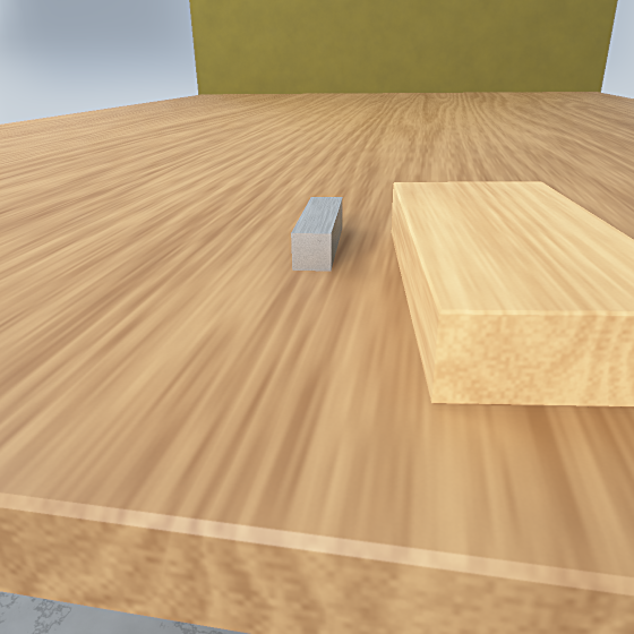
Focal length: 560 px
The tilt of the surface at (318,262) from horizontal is 90°.
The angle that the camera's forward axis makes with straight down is 65°.
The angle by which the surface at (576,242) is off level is 0°.
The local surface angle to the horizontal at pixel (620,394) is 90°.
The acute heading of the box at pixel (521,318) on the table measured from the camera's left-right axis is 87°.
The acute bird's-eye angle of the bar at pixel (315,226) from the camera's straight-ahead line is 7°.
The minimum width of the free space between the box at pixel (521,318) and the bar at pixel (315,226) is 26mm.
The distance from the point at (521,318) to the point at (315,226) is 123mm.
